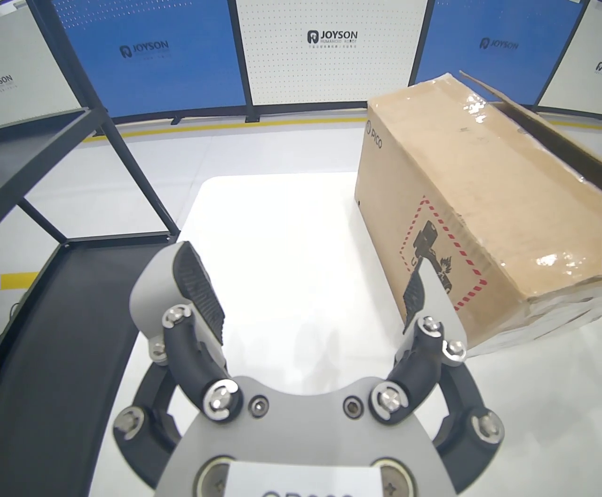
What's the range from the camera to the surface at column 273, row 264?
34 cm
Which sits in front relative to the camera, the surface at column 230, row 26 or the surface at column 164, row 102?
the surface at column 230, row 26
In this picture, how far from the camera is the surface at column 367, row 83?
198 cm
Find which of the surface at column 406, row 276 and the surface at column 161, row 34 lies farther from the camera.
the surface at column 161, row 34
